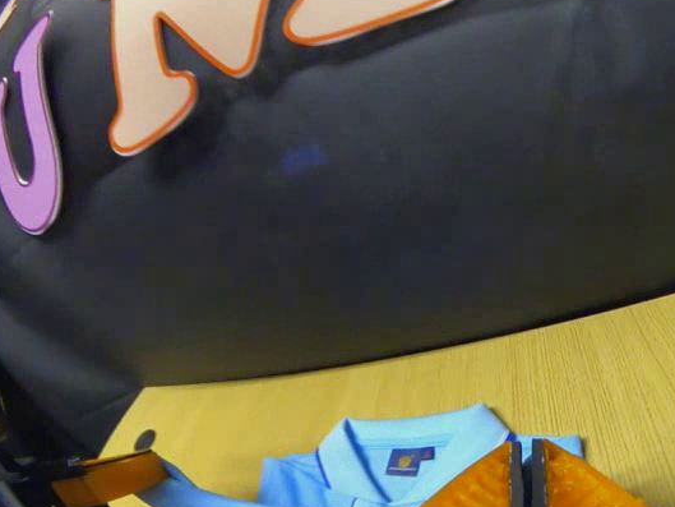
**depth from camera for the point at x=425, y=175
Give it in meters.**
0.310 m

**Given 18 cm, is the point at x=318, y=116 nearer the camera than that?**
nope

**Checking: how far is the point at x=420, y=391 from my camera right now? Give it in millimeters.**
354 mm

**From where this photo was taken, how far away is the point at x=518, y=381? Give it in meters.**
0.302 m

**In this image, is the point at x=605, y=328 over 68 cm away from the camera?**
nope

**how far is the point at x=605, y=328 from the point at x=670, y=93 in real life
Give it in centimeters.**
24.5 cm

